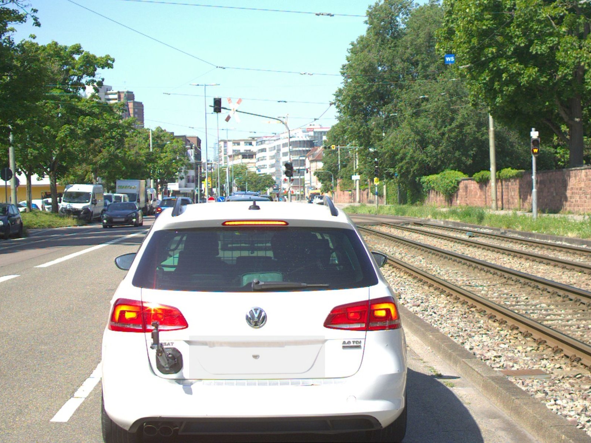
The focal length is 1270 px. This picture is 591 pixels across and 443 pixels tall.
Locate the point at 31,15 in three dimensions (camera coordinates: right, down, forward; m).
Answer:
(-11.49, -8.92, 55.19)

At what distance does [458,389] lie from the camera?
9.76 metres

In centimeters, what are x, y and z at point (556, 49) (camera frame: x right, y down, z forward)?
(1188, -779, 5752)

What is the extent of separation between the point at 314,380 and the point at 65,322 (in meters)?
8.84

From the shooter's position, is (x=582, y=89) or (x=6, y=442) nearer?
(x=6, y=442)

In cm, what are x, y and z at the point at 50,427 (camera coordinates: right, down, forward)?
(-157, 131, 812)

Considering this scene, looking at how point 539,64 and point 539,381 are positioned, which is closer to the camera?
point 539,381

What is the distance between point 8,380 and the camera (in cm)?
1020

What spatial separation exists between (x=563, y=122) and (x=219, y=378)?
2219 inches

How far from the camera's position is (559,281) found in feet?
66.9

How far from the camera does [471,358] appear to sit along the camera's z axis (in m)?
10.6

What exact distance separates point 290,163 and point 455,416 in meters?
56.4

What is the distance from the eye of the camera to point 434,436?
7874 mm

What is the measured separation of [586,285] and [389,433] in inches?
549

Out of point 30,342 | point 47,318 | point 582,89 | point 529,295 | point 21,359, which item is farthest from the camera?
point 582,89

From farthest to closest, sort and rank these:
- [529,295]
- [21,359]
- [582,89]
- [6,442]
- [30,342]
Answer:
[582,89]
[529,295]
[30,342]
[21,359]
[6,442]

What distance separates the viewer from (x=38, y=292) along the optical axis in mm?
18658

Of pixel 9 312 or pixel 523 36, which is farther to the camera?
pixel 523 36

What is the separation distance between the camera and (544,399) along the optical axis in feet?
29.1

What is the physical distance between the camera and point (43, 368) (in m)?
10.9

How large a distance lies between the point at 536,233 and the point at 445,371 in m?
28.0

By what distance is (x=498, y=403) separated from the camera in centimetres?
900

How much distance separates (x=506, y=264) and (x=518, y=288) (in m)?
5.95
